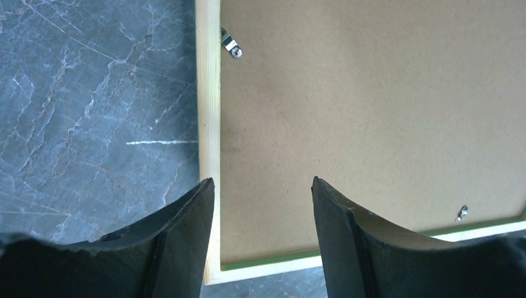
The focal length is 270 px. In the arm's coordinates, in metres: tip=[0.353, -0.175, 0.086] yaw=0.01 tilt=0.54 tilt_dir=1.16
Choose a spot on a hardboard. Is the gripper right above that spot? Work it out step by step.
Hardboard: at (373, 86)
Going straight down, the gripper lands at: (243, 142)
Gap right in the image ≈ 0.108 m
Gap up in the image ≈ 0.039 m
Image right, in the arm's axes = (cos(yaw), sin(yaw)) = (cos(0.01), sin(0.01)) = (1.000, 0.010)
Image up, in the arm's axes = (-sin(yaw), cos(yaw)) = (-0.010, 1.000)
Move = gap right · image right + gap up · image up = 0.108 · (1.000, 0.010) + 0.039 · (-0.010, 1.000) = (0.108, 0.040) m
New position = tip + move = (0.353, -0.175) + (0.108, 0.040) = (0.461, -0.135) m
Distance to move = √(0.108² + 0.040²) = 0.115 m
Lined up (within 0.02 m)? 0.115 ≥ 0.02, so no
